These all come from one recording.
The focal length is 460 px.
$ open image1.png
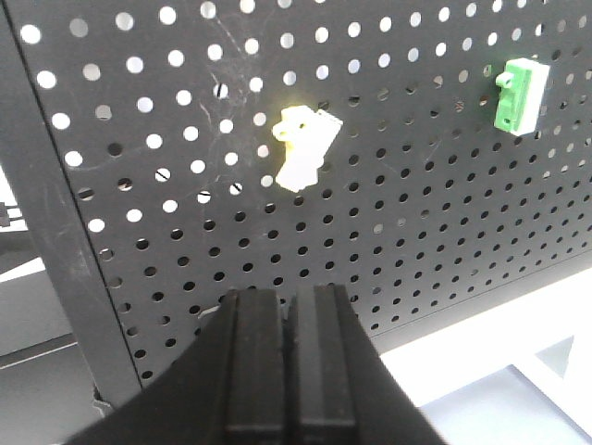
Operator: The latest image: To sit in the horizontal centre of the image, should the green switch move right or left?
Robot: Left.
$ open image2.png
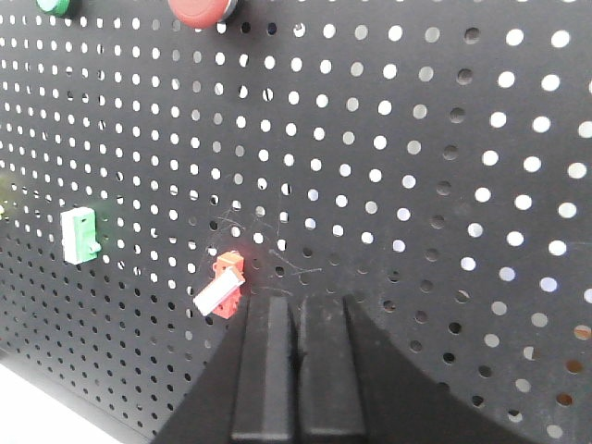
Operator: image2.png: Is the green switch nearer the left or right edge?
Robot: Left.
